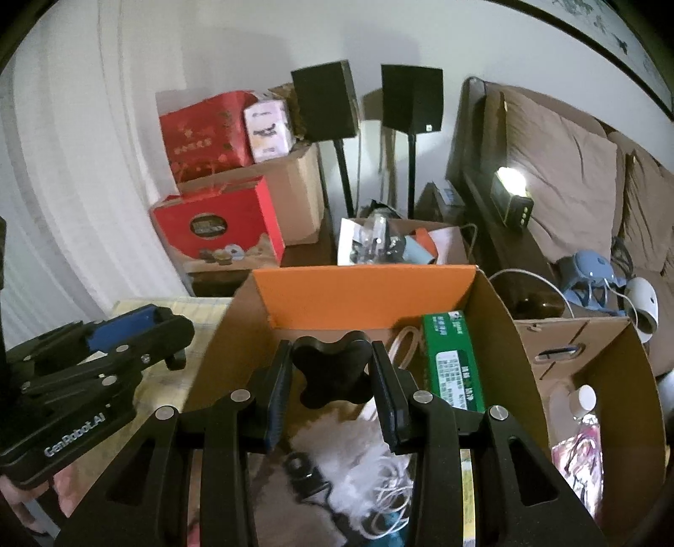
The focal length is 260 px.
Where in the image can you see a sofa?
[568,168]

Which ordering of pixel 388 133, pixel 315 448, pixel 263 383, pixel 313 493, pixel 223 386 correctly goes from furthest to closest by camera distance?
pixel 388 133
pixel 223 386
pixel 315 448
pixel 313 493
pixel 263 383

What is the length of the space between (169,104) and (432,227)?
2.962 ft

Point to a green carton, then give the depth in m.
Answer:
(453, 362), 0.195 m

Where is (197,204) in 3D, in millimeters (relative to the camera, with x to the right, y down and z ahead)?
(-325, -185, 562)

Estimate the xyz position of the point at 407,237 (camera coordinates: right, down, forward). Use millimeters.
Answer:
(199, -110, 643)

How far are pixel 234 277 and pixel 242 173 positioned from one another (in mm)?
287

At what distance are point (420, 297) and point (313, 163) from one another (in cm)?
57.5

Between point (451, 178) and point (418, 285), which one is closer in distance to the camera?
point (418, 285)

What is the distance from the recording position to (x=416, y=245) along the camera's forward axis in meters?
0.62

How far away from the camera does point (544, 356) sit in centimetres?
23.9

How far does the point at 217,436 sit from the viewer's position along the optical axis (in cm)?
5.3

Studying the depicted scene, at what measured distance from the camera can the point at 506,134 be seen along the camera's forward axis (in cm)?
55.9

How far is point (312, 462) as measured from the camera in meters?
0.15

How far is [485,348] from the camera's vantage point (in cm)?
21.5

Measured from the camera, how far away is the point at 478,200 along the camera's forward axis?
0.58m

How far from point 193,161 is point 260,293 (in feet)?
1.69

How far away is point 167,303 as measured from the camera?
0.38 m

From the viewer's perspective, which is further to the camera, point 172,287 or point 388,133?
point 388,133
